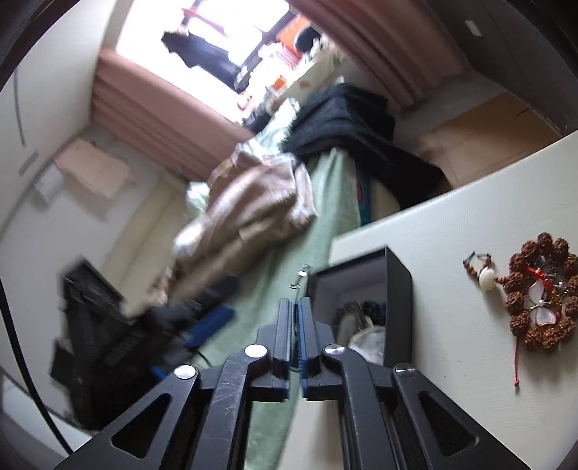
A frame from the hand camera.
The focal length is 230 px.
Of the small white-bead charm located at 486,277 and the spot at 226,350, the camera is closer to the small white-bead charm located at 486,277.
Between the spot at 321,238 and the spot at 313,116, the one that comes first in depth is the spot at 321,238.
The z-distance from the camera to the spot at 394,307 is 17 cm.
From where the picture was taken, the spot at 152,105 is about 153 cm away.
Relative to the camera, the spot at 248,75 sits at a depth of 148 cm.
From the lens, the spot at 95,242 is about 164 cm away.
